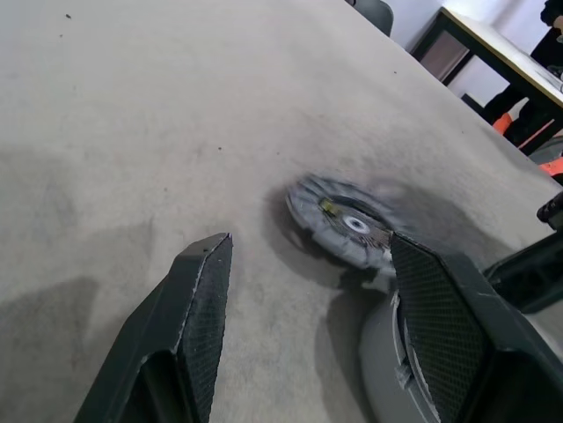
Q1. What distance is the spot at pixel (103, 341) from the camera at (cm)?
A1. 10.4 centimeters

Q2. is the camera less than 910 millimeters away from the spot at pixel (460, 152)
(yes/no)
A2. yes

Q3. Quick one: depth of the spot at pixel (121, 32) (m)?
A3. 0.223 meters

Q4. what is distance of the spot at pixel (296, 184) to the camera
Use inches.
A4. 7.5 inches

